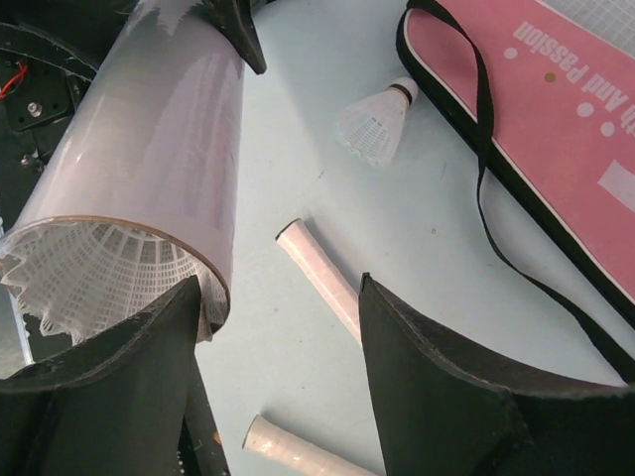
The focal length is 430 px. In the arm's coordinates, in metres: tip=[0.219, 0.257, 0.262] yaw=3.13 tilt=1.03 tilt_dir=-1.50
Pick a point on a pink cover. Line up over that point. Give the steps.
Pink cover: at (599, 119)
Going straight down, the gripper lands at: (314, 291)
Offset right in the picture ≈ 0.238 m
Offset up in the picture ≈ 0.141 m
Picture right, in the arm's axes = (cos(yaw), sin(yaw)) = (cos(3.13), sin(3.13)) = (-1.000, 0.012)
Picture up, in the arm's axes = (-sin(yaw), cos(yaw)) = (-0.012, -1.000)
Move = offset right * picture right + offset up * picture up = 0.238 * (-1.000, 0.012) + 0.141 * (-0.012, -1.000) = (-0.240, -0.138) m
Goal = tip + move = (0.219, 0.257) + (-0.240, -0.138) = (-0.021, 0.119) m
Distance to move = sqrt((-0.240)^2 + (-0.138)^2) = 0.277 m
Lined up to begin with (within 0.02 m)? 0.277 >= 0.02, so no
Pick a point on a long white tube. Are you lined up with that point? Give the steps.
Long white tube: at (269, 440)
Going straight down, the gripper lands at: (314, 291)
Offset right in the picture ≈ -0.038 m
Offset up in the picture ≈ -0.127 m
Picture right, in the arm's axes = (cos(yaw), sin(yaw)) = (cos(3.13), sin(3.13)) = (-1.000, 0.012)
Picture up, in the arm's axes = (-sin(yaw), cos(yaw)) = (-0.012, -1.000)
Move = offset right * picture right + offset up * picture up = -0.038 * (-1.000, 0.012) + (-0.127) * (-0.012, -1.000) = (0.040, 0.127) m
Goal = tip + move = (0.219, 0.257) + (0.040, 0.127) = (0.259, 0.384) m
Distance to move = sqrt(0.040^2 + 0.127^2) = 0.133 m
Lined up (within 0.02 m)? 0.133 >= 0.02, so no
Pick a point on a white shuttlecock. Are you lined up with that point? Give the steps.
White shuttlecock: at (371, 121)
Going straight down, the gripper lands at: (314, 291)
Offset right in the picture ≈ 0.052 m
Offset up in the picture ≈ 0.145 m
Picture right, in the arm's axes = (cos(yaw), sin(yaw)) = (cos(3.13), sin(3.13)) = (-1.000, 0.012)
Picture up, in the arm's axes = (-sin(yaw), cos(yaw)) = (-0.012, -1.000)
Move = offset right * picture right + offset up * picture up = 0.052 * (-1.000, 0.012) + 0.145 * (-0.012, -1.000) = (-0.054, -0.144) m
Goal = tip + move = (0.219, 0.257) + (-0.054, -0.144) = (0.165, 0.113) m
Distance to move = sqrt((-0.054)^2 + (-0.144)^2) = 0.154 m
Lined up (within 0.02 m)? 0.154 >= 0.02, so no
